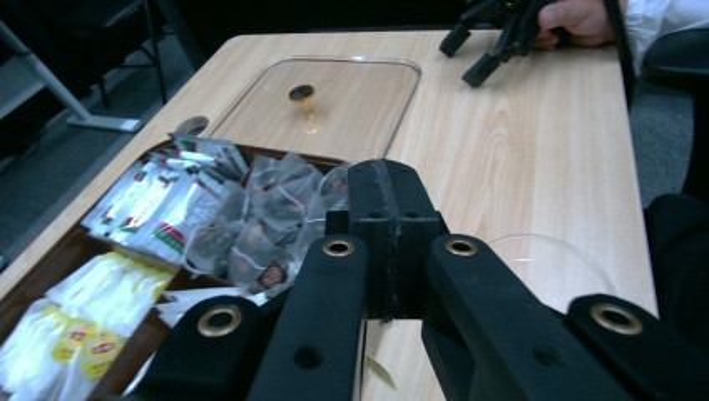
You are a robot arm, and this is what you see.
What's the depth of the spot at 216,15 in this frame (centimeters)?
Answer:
About 134.9 centimetres from the camera.
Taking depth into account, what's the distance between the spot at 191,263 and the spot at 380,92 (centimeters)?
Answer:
It's about 31.2 centimetres.
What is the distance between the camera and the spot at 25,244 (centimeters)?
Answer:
141.4 centimetres.
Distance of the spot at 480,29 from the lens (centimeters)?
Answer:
The spot at 480,29 sits about 51.5 centimetres away.
